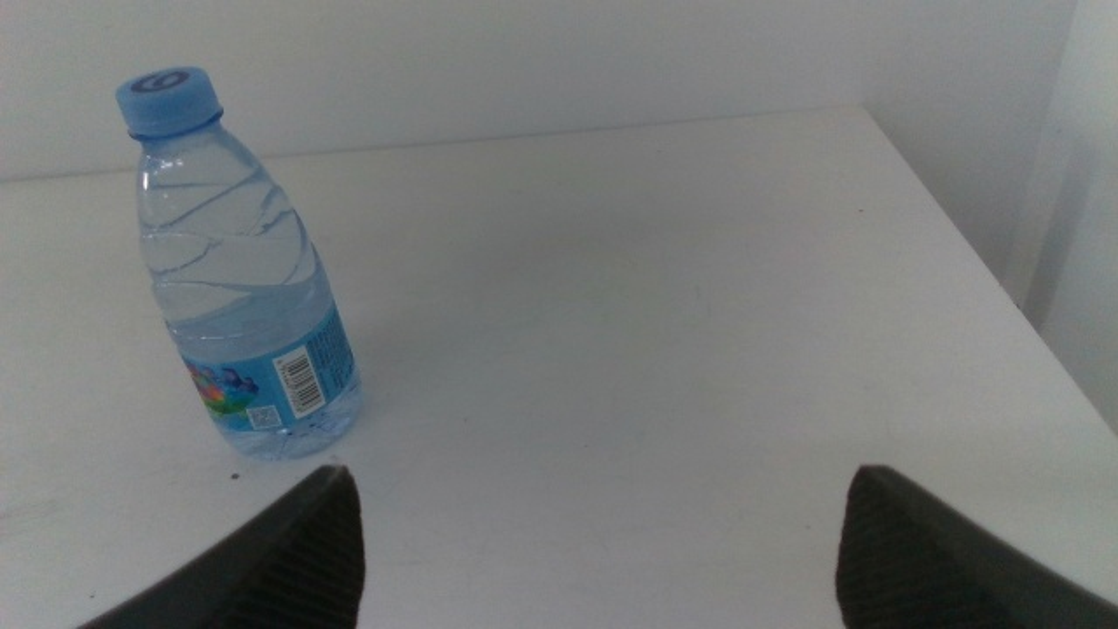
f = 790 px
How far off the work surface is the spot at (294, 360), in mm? 52 millimetres.
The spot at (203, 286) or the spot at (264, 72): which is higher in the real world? The spot at (203, 286).
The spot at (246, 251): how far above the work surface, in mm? 102 millimetres.
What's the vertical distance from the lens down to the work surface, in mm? 246 millimetres.
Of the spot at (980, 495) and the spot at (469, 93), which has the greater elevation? The spot at (469, 93).
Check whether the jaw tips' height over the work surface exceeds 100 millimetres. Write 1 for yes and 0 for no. 1.
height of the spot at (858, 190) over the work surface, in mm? 0 millimetres.
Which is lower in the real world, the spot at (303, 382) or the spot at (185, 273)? The spot at (303, 382).
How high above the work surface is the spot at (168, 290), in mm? 91 millimetres.
